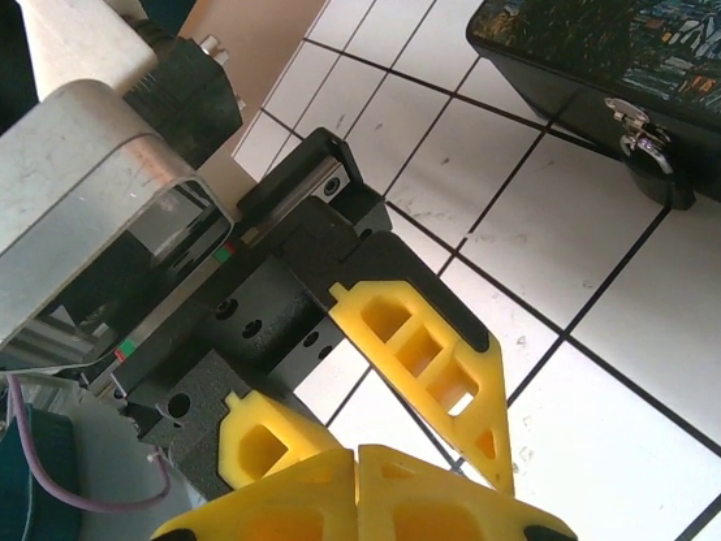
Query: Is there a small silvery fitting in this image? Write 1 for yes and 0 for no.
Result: 1
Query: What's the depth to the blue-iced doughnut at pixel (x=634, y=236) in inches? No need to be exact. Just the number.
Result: can't see any blue-iced doughnut
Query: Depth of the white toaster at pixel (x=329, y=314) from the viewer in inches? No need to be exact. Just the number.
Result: not in this picture
